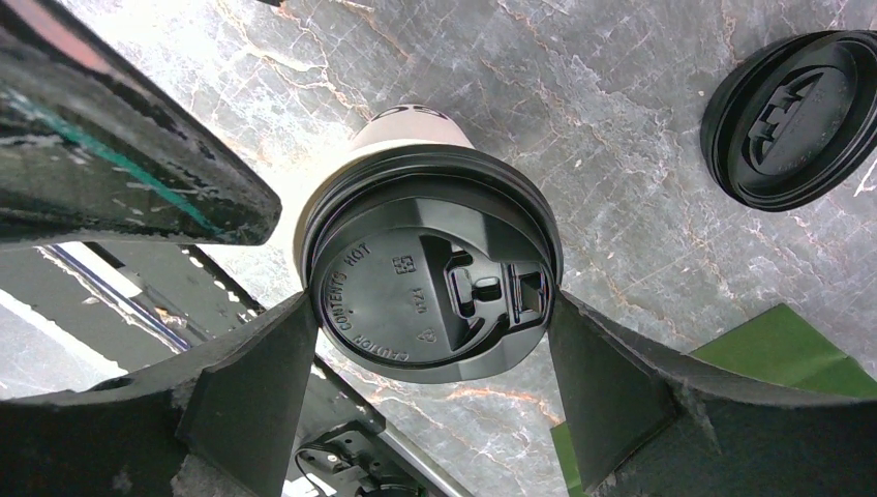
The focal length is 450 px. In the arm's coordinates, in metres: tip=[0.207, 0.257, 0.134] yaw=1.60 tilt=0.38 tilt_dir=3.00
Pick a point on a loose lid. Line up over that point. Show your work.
Loose lid: at (791, 119)
Spot straight below the gripper: (431, 300)
Offset right in the picture: about 0.197 m
Offset up in the picture: about 0.032 m
Picture right, in the arm's axes = (cos(yaw), sin(yaw)) = (cos(1.60), sin(1.60)) = (-0.029, 1.000)
Picture up, in the arm's axes = (-sin(yaw), cos(yaw)) = (-1.000, -0.029)
Move = offset right * picture right + offset up * picture up = 0.197 * (-0.029, 1.000) + 0.032 * (-1.000, -0.029) = (-0.038, 0.196) m
New position = tip + move = (0.207, 0.257) + (-0.038, 0.196) = (0.169, 0.453) m
Distance to move = sqrt((-0.038)^2 + 0.196^2) = 0.200 m
Lined up to begin with (within 0.02 m)? 0.200 >= 0.02, so no
